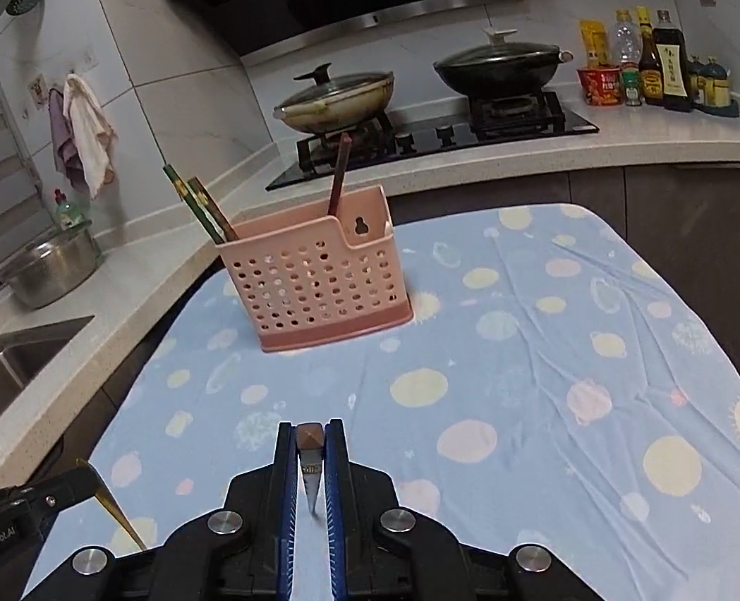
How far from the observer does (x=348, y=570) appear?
64 millimetres

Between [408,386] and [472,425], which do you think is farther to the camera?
[408,386]

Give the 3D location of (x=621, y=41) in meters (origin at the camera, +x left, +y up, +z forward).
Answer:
(-0.751, 0.747, 0.947)

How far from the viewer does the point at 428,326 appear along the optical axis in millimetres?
474

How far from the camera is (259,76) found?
4.188ft

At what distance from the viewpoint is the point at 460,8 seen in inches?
41.90

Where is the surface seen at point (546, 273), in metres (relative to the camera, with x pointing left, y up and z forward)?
(-0.217, 0.035, 0.507)

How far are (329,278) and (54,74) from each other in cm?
95.4

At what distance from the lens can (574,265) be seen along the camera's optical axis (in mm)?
507

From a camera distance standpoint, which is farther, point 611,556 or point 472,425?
point 472,425

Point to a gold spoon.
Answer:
(118, 513)

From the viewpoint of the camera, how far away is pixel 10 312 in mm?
816

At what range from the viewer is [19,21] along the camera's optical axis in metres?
0.68

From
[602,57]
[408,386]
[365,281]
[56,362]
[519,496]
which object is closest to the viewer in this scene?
[519,496]

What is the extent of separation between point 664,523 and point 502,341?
0.24 metres

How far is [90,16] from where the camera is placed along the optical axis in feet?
2.23

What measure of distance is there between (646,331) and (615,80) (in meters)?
0.93

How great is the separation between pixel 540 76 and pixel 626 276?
0.62 m
